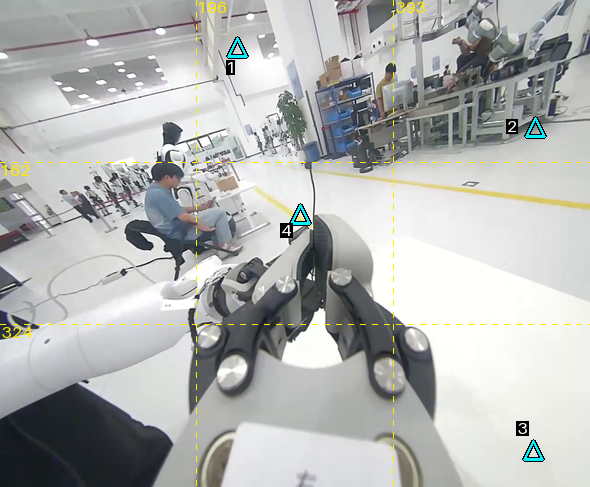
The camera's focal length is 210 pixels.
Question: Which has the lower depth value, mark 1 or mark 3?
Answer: Mark 3 is the nearer one.

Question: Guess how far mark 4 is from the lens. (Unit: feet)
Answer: 9.9 ft or so.

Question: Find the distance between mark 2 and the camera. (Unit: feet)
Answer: About 10.3 ft from the camera.

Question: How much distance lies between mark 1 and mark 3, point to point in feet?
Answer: Close to 27.3 ft.

